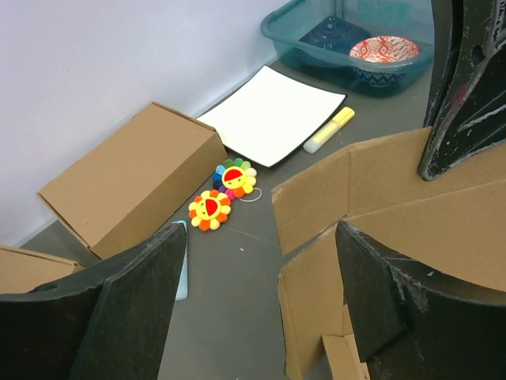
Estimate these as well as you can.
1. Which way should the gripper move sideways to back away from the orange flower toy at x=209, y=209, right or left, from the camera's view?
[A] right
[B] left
A
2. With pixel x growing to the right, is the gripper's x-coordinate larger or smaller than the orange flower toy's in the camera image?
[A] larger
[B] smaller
A
